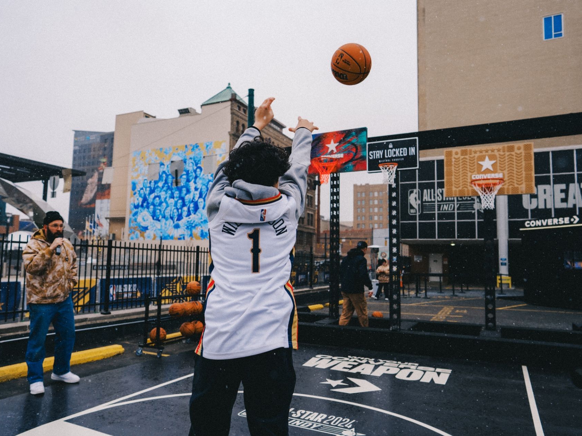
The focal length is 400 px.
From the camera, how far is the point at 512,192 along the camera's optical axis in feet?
59.8

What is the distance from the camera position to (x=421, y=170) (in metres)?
31.3

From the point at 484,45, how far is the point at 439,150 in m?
8.77

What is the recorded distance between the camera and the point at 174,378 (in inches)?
237

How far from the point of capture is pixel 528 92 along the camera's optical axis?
30.3m

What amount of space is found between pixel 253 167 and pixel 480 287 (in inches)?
1239

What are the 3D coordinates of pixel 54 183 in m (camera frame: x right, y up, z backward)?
(-13.91, 2.04, -23.56)

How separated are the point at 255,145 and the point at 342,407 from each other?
3.97 metres

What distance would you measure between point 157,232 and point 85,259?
38454 millimetres

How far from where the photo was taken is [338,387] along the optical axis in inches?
226

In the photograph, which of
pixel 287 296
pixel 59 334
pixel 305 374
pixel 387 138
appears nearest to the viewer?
pixel 287 296

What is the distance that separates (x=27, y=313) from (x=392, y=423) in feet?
28.3

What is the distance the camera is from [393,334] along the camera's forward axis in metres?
8.13

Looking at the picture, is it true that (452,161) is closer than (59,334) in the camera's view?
No

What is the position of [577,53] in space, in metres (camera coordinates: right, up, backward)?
(20.08, 11.57, -28.70)

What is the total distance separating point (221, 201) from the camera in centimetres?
207

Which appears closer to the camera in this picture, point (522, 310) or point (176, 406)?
point (176, 406)

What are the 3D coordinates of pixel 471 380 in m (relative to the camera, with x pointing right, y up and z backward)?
(2.75, -2.48, -6.22)

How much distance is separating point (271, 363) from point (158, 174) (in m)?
49.2

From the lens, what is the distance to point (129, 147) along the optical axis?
5836 centimetres

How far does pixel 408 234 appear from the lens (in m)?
31.3

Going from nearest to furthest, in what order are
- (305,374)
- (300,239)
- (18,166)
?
(305,374), (18,166), (300,239)

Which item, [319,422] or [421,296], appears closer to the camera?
[319,422]
